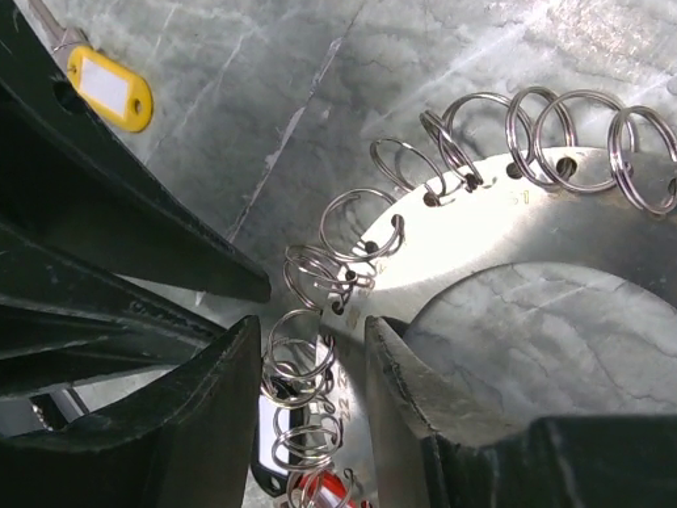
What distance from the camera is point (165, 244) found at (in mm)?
151

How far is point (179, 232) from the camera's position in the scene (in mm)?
146

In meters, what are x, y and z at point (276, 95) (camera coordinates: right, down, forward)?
(-0.020, -0.050, 0.163)

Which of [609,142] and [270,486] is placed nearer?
[609,142]

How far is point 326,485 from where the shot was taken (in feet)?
0.57

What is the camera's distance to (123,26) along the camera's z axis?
19.5 centimetres

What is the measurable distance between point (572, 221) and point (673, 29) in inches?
1.74

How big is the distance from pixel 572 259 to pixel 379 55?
7.4 centimetres

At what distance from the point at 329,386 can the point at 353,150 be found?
7.6 cm

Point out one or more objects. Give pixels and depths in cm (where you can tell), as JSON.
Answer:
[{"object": "yellow-tagged key", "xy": [106, 88], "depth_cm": 20.0}, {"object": "flat silvery metal keyring", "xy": [581, 234]}]

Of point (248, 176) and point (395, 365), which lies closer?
point (395, 365)

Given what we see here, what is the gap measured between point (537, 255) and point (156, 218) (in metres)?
0.10

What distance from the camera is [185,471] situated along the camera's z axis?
0.07 metres

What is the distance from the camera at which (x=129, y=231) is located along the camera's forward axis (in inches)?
5.78

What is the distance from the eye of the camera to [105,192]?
134 millimetres

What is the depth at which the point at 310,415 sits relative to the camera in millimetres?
176

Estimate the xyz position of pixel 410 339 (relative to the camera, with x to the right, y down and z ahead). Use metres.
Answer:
(0.021, 0.025, 0.151)
